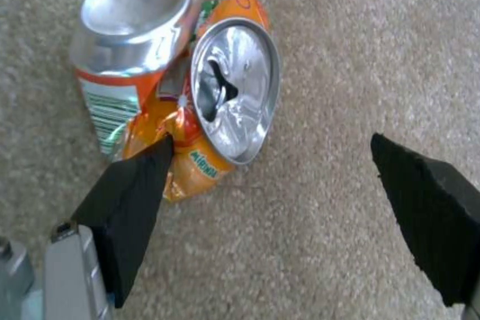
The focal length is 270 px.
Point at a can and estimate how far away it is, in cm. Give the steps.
Pixel: (140, 9)
Edge pixels: (82, 5), (167, 66)
Size in the image = sqrt((167 - 82)^2 + (66 - 5)^2) = 105 px
Actual size ≈ 4.2 cm
Depth = focal length * actual size / size in the image = 270 * 4.2 / 105 = 10.8 cm
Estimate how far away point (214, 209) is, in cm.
14.7
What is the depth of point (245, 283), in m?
0.145
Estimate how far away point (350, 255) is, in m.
0.168
